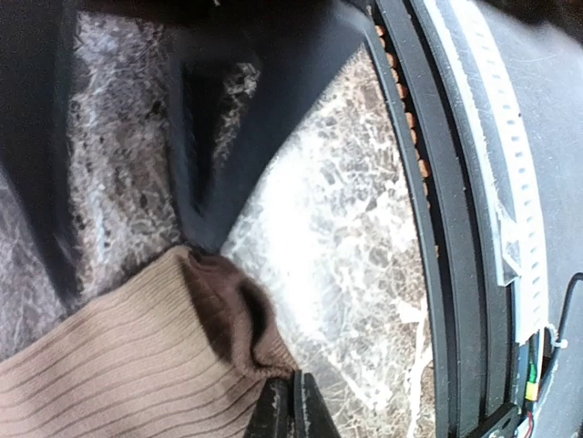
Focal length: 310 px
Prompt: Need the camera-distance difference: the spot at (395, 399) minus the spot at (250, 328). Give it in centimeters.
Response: 2.4

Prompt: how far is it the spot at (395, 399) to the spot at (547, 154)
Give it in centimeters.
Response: 21.2

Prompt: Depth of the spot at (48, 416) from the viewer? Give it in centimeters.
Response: 7.6

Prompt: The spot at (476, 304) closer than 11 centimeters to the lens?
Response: No

